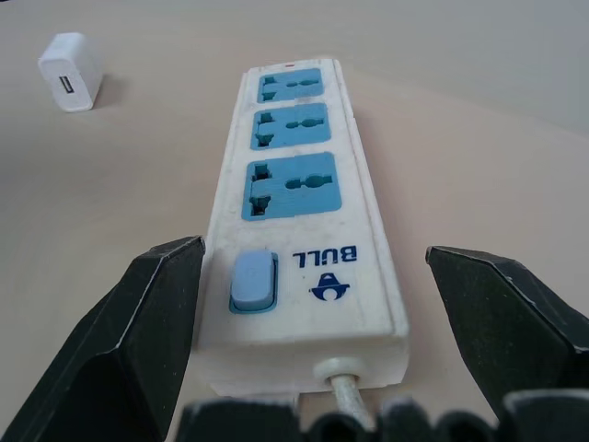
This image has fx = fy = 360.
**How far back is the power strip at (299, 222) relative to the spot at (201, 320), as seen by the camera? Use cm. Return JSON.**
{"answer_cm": 2.3}

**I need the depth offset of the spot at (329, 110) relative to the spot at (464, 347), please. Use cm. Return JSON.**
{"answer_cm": 7.6}

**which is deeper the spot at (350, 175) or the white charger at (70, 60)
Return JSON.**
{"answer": "white charger at (70, 60)"}

